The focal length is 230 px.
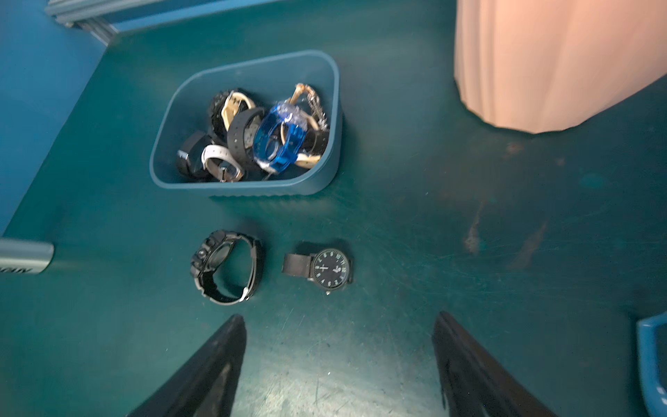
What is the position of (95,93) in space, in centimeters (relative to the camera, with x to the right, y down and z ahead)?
(-52.6, -21.9, 51.5)

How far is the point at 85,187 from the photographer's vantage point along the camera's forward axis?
0.417 m

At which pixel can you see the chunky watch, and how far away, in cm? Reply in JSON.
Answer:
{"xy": [225, 267], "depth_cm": 29.4}

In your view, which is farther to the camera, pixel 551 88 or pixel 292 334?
pixel 292 334

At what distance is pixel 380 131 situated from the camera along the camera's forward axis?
30.0 centimetres

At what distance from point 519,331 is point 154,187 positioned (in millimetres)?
494

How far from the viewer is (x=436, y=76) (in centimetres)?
30.4

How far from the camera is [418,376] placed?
0.210 meters

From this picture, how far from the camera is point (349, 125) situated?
0.315 metres

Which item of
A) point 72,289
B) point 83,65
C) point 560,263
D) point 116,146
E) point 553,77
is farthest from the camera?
point 83,65

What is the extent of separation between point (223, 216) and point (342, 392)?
0.787ft

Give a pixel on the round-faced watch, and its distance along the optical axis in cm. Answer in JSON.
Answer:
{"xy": [330, 268], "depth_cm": 24.5}

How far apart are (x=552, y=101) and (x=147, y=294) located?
0.484m

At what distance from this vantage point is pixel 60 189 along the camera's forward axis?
1.425ft

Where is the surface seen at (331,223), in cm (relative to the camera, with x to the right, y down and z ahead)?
(-0.1, 2.5, 27.7)

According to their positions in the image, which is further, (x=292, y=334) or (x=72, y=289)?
(x=72, y=289)

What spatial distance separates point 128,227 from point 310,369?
34.1 centimetres

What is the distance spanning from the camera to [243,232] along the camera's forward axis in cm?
30.4

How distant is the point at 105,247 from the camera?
35.8 cm
